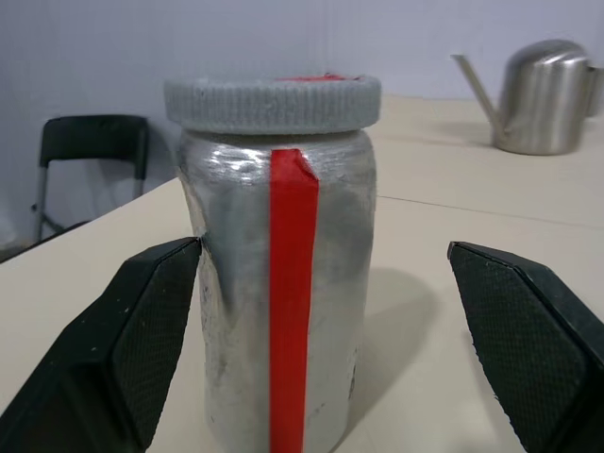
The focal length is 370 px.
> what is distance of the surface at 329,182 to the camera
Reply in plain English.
Somewhere near 8.2 centimeters.
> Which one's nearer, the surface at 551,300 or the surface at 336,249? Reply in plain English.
I'd say the surface at 551,300.
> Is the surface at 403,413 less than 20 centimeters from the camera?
Yes.
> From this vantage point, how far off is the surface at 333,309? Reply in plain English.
It's roughly 9.6 centimeters from the lens.
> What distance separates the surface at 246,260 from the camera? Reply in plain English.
Maybe 8.7 centimeters.
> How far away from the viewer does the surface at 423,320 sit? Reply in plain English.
The depth is 16.6 centimeters.
